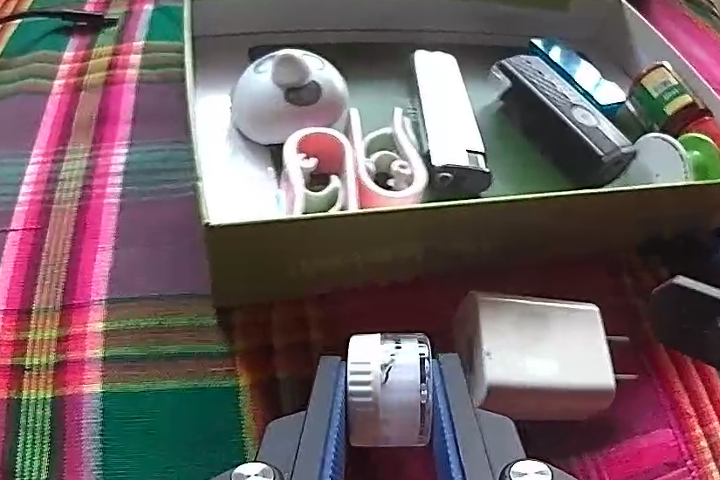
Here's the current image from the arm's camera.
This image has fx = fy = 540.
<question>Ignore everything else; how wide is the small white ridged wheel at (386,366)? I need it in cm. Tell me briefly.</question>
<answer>Looks like 1.8 cm.</answer>
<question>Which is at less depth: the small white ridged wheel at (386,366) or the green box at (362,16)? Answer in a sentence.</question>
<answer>The closer one is the small white ridged wheel.</answer>
